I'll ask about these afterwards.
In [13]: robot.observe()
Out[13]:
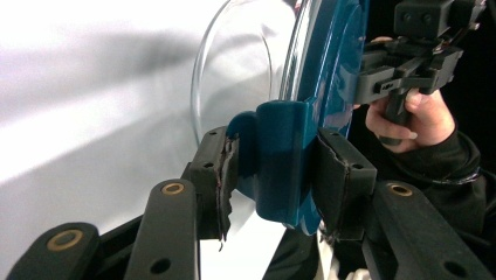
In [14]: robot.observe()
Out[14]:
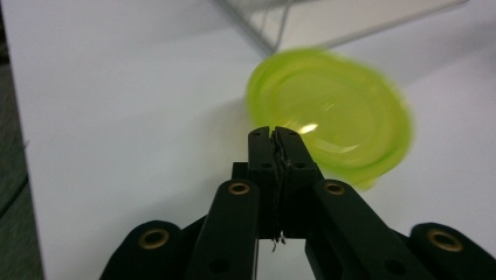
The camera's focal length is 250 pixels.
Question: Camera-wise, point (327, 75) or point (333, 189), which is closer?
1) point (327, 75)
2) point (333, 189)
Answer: 2

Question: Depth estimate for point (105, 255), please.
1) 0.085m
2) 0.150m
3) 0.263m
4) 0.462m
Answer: 2

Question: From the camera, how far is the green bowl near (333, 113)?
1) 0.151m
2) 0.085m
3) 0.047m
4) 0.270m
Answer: 1

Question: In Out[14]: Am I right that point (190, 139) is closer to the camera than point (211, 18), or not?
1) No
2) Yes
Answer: 2

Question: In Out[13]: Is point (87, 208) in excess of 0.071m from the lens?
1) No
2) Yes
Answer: 2

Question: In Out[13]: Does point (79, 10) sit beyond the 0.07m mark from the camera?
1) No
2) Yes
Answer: 2

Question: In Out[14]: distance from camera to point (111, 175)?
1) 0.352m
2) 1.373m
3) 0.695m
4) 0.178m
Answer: 4

